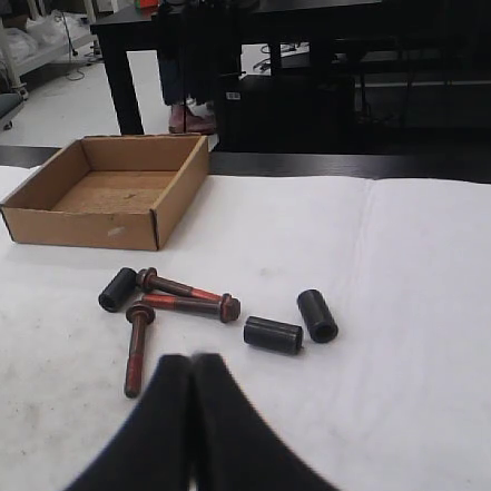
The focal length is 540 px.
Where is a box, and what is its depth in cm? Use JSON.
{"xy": [109, 192], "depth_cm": 56.8}
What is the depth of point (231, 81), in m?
2.006
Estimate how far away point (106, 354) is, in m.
0.364
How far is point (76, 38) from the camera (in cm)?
393.7
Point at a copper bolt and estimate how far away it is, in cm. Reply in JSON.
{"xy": [227, 308], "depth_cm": 36.4}
